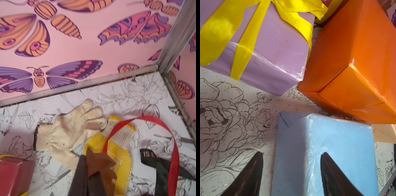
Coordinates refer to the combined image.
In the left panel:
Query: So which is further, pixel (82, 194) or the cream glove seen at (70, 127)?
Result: The cream glove seen at (70, 127)
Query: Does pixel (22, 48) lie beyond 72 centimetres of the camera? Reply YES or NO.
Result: NO
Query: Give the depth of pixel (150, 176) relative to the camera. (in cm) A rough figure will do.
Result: ~33 centimetres
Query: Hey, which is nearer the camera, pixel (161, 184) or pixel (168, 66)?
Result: Pixel (161, 184)
